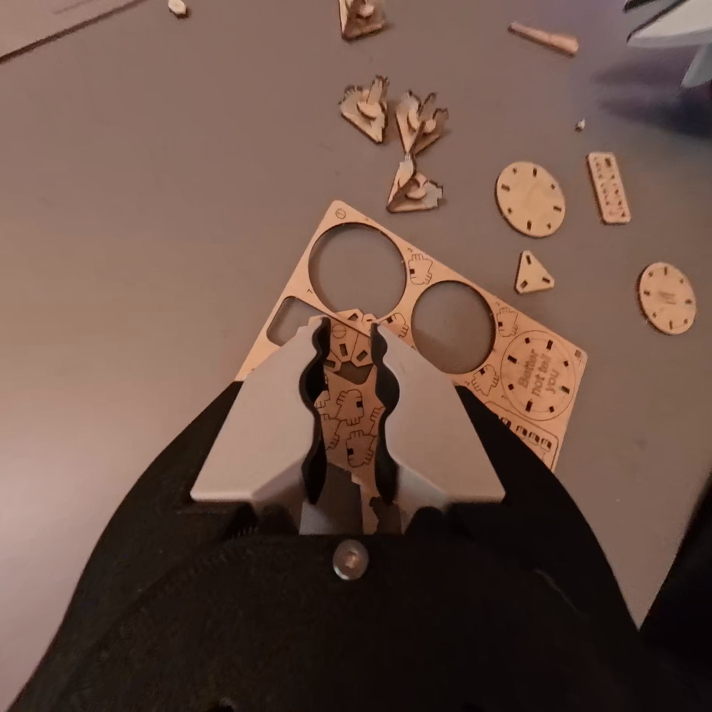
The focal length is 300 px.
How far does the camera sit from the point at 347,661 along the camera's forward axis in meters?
0.040

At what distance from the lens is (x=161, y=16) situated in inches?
6.20

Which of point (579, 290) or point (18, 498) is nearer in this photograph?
point (18, 498)

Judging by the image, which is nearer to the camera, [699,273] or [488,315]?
[488,315]

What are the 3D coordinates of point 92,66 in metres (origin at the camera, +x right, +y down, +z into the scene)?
(-0.129, -0.141, 0.146)

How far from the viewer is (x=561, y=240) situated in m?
0.202

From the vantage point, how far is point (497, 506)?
0.062 m

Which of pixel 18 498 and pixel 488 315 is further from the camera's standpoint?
pixel 488 315

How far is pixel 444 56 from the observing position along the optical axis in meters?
0.200

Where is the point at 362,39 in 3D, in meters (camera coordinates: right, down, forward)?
(0.004, -0.197, 0.186)

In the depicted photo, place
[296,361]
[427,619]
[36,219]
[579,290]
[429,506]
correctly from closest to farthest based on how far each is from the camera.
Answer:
1. [427,619]
2. [429,506]
3. [296,361]
4. [36,219]
5. [579,290]

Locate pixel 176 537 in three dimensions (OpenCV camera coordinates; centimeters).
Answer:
(-3.4, 3.4, 5.7)

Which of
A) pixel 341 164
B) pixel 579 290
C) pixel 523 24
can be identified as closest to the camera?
pixel 341 164

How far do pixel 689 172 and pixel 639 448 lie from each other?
232 millimetres

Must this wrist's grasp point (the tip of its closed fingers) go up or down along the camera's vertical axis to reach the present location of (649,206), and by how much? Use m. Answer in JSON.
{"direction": "up", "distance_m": 0.099}

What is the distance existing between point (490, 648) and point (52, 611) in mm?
167

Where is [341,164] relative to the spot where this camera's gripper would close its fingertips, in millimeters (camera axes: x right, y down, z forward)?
(-8, -95, 19)

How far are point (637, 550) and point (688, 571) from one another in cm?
3.4

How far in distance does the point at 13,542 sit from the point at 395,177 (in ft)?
0.796

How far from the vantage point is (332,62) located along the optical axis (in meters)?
0.179

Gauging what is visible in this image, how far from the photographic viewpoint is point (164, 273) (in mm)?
142

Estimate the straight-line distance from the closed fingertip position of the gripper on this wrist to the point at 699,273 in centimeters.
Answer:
28.0

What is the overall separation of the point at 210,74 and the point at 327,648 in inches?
9.32

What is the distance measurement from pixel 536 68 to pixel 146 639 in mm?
346

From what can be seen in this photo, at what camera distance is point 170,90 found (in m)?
0.154

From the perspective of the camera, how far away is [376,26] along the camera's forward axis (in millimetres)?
186

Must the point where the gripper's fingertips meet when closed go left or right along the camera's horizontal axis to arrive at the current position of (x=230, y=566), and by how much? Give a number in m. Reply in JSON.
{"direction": "left", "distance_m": 0.021}
